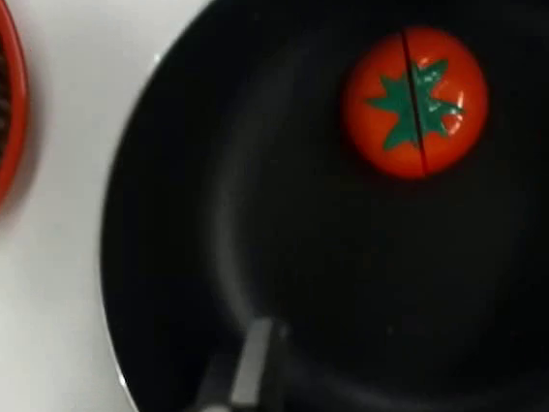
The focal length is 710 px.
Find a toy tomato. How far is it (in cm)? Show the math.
Location: (414, 94)
Edges: (364, 156), (468, 51)
Apparent size = √((468 − 364)² + (156 − 51)²) = 148 px
Physical size ≈ 6.1 cm
Distance = focal length × physical size ÷ apparent size = 710 × 6.1 ÷ 148 = 29.3 cm
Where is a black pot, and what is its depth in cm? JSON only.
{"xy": [483, 288], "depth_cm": 33.7}
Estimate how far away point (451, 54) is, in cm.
29.2
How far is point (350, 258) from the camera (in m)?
0.338
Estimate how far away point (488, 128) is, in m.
0.319
